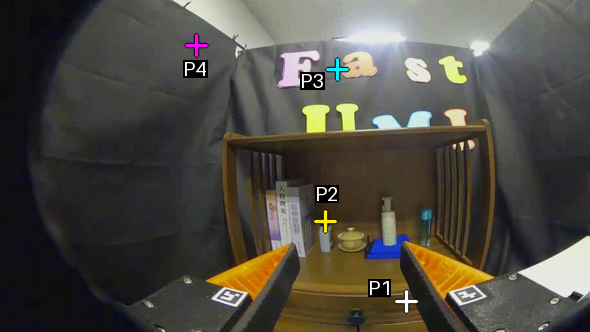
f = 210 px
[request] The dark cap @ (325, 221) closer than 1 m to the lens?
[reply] yep
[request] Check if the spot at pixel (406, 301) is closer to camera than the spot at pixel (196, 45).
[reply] yep
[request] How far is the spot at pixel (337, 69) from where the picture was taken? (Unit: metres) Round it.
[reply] 1.23
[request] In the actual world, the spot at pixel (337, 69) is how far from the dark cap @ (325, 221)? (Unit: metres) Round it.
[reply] 1.11
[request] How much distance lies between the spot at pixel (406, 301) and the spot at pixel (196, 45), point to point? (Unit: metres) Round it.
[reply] 1.62
